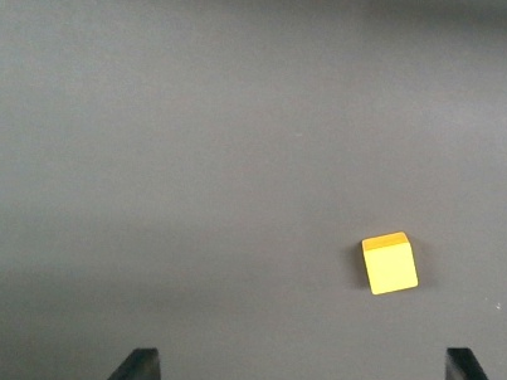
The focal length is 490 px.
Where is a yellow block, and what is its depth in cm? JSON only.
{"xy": [388, 253], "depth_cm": 51.6}
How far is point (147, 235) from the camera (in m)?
0.567
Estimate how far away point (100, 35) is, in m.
0.532
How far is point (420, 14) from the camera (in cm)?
52.5
